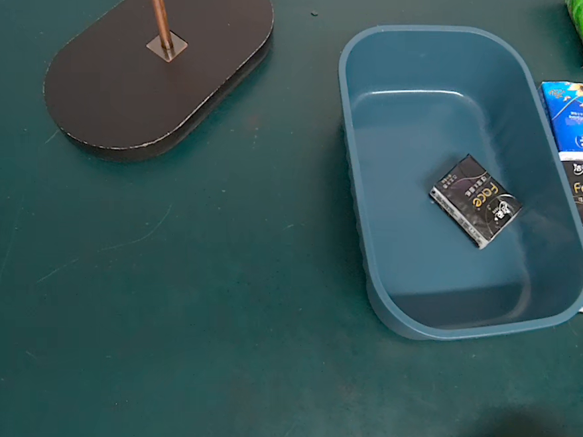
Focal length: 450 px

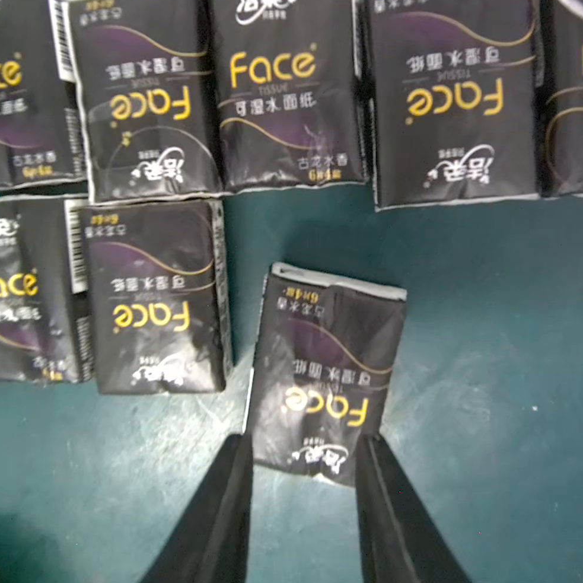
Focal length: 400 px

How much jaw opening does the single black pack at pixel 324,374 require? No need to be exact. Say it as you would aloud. forty-four millimetres
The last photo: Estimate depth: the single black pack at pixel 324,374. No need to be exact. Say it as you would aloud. one hundred thirty millimetres
